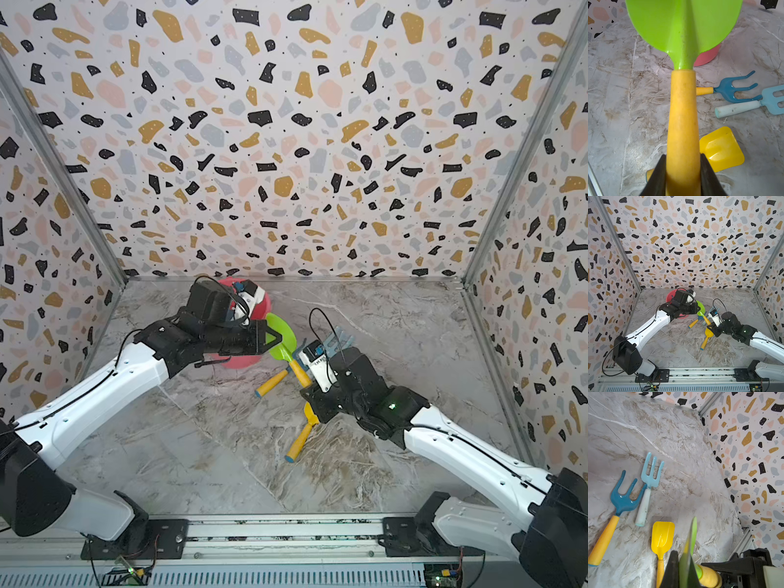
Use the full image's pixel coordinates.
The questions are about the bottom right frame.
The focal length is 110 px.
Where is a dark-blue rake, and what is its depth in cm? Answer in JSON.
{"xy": [624, 497], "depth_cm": 30.0}
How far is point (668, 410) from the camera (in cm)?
48.6
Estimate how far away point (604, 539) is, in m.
0.245
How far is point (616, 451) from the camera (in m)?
0.320
